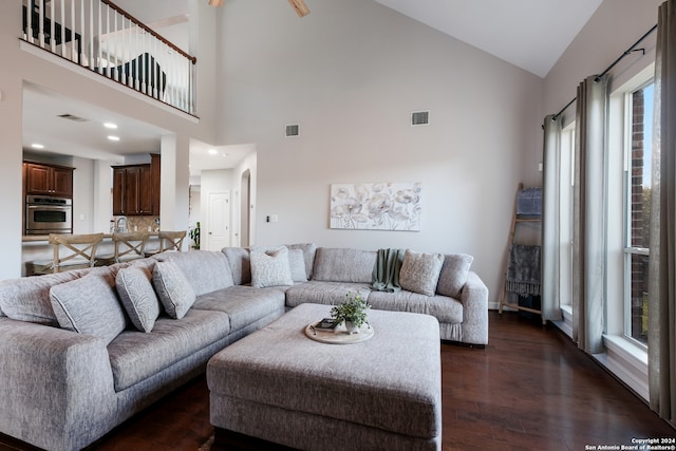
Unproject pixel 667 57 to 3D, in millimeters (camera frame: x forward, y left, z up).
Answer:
(1698, -1777, 907)

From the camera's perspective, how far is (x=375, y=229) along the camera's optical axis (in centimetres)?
469

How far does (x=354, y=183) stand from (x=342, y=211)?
1.54ft

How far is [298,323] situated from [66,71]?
3.99 metres

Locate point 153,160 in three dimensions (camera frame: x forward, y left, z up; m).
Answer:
(6.33, 3.71, 1.32)

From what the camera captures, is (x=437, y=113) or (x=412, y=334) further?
(x=437, y=113)

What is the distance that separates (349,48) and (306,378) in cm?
482

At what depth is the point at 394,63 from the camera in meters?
4.61

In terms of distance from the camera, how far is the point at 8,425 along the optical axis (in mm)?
1609

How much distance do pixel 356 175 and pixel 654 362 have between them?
3.69 m

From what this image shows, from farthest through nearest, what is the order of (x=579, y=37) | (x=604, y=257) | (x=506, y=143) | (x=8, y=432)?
(x=506, y=143) > (x=579, y=37) > (x=604, y=257) > (x=8, y=432)

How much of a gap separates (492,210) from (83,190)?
8.86 meters

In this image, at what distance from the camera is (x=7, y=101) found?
311 cm

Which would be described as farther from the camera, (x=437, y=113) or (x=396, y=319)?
(x=437, y=113)

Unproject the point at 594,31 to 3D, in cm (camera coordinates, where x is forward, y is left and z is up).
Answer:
(282, -230, 174)

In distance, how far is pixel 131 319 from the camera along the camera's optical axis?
2.08 meters

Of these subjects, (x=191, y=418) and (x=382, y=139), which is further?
(x=382, y=139)

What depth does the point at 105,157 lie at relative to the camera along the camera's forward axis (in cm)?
746

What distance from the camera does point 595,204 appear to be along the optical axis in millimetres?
2584

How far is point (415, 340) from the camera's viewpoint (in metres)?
1.94

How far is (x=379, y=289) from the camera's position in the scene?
11.4ft

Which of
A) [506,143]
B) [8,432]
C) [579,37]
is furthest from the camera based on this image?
[506,143]

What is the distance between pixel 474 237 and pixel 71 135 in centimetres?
690
